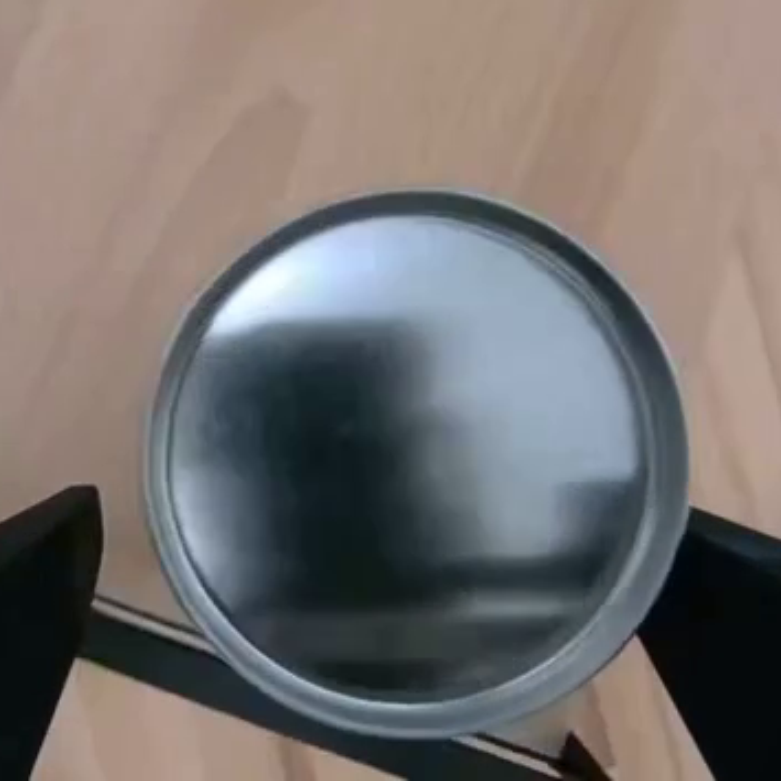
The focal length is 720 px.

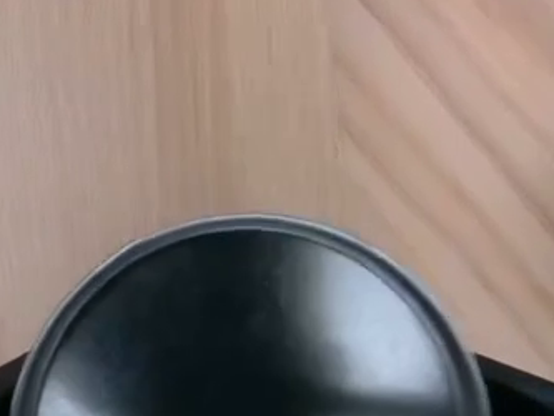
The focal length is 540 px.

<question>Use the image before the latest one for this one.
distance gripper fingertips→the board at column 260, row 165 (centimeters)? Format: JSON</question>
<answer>{"value_cm": 11.4}</answer>
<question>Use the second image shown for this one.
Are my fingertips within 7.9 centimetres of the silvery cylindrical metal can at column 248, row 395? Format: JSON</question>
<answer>{"value": true}</answer>
